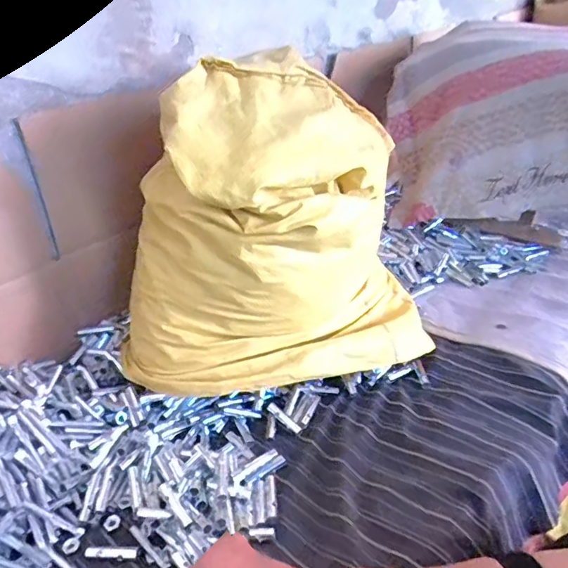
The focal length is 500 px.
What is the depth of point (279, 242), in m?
0.466
